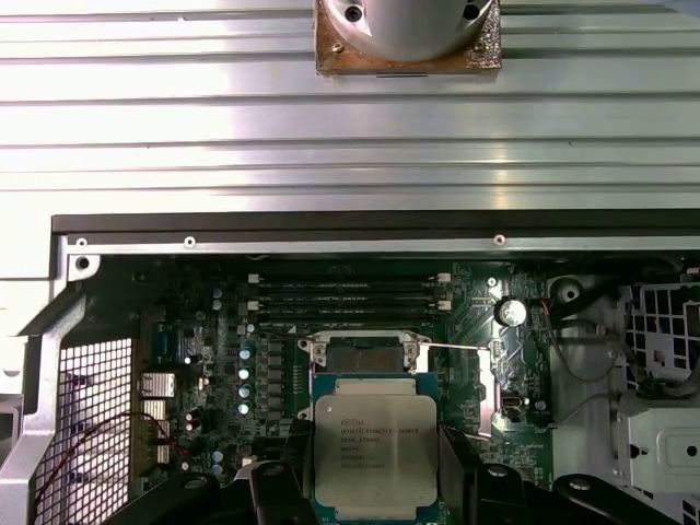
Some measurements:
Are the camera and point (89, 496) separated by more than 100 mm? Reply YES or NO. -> YES
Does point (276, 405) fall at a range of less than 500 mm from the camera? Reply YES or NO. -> YES
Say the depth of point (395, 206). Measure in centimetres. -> Somewhere near 36.4 cm.
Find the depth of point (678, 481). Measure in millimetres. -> It's 245 mm away.
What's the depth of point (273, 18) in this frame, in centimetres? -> It's about 37.6 cm away.
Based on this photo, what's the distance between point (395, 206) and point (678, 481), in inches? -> 10.2 in
